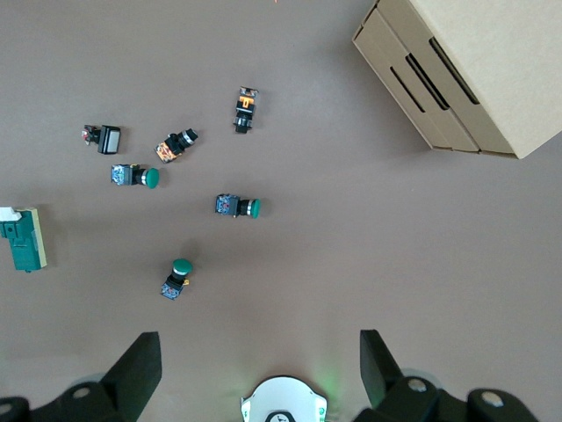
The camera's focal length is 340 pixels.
(1) the depth at the spot at (144,357)?
Solution: Roughly 0.133 m.
(2) Estimate, in the real 3D scene, the distance from the spot at (309,392) to the spot at (37,360).
Solution: My estimate is 0.607 m.
(3) How distant is the spot at (154,276) from the spot at (62,229)?
Solution: About 0.205 m.
(4) Do you think the spot at (309,392) or the spot at (322,156) is closer to the camera?
Solution: The spot at (322,156) is closest.
(5) What's the camera's distance to the spot at (154,276)?
Solution: Depth: 0.693 m.
(6) What's the depth to the spot at (62,229)?
Solution: That's 0.676 m.
(7) what is distance between the spot at (144,357) and the spot at (184,375)
Solution: Around 0.704 m.
(8) I'd like the distance from the camera to the spot at (37,360).
Solution: About 0.748 m.
